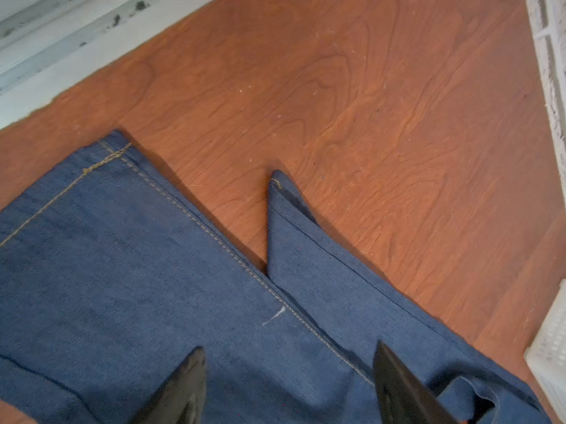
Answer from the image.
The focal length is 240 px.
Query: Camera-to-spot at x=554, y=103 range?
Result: 36.4 cm
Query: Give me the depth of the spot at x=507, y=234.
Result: 36.1 cm
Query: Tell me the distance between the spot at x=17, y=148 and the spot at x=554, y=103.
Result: 64.1 cm
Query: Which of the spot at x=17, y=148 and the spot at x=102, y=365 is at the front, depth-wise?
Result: the spot at x=17, y=148
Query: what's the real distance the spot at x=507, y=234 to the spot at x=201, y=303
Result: 45.4 cm
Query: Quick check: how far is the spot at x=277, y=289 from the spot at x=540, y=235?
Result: 49.6 cm
